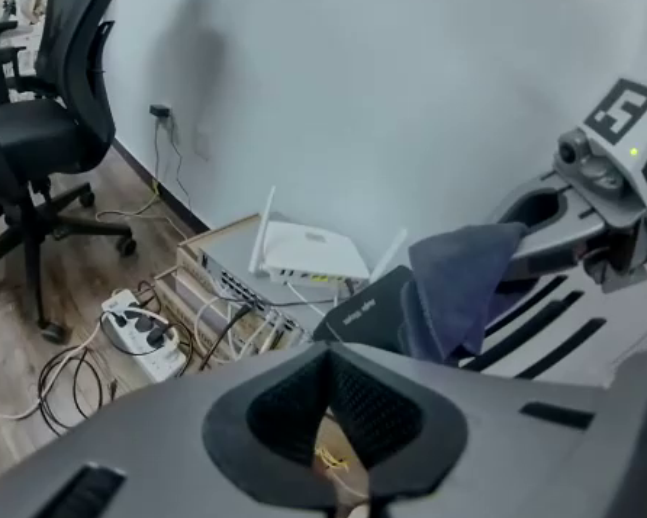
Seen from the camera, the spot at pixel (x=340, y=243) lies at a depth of 406 mm.
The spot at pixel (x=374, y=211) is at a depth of 443 mm.
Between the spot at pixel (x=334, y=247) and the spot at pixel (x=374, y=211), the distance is 131 mm.
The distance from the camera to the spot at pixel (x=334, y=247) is 388 mm.
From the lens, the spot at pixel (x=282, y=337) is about 319 mm away.
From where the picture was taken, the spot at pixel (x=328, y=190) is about 468 mm away.
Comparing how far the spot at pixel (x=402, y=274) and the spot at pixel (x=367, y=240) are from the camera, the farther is the spot at pixel (x=367, y=240).
